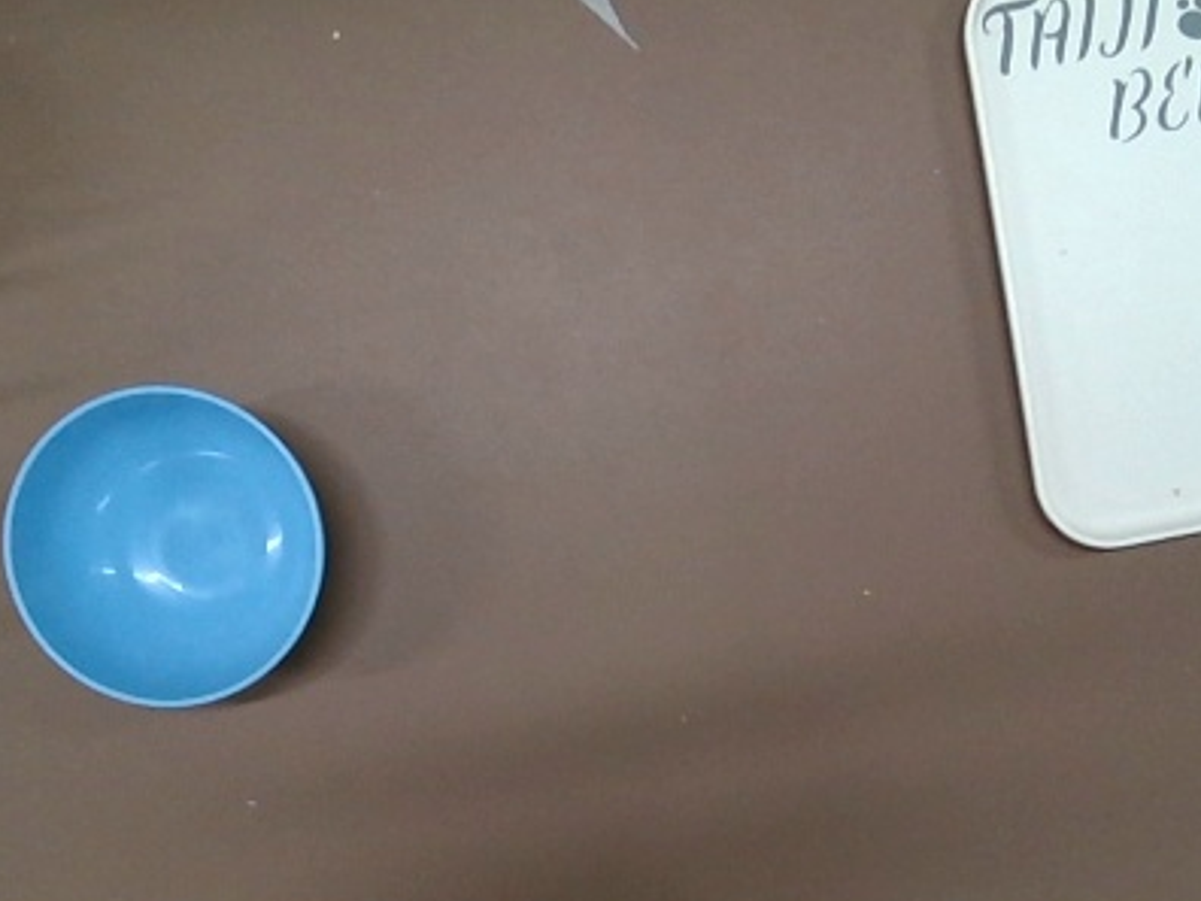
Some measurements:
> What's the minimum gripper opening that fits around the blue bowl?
13.2 cm, roughly.
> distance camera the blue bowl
52.3 cm or so.
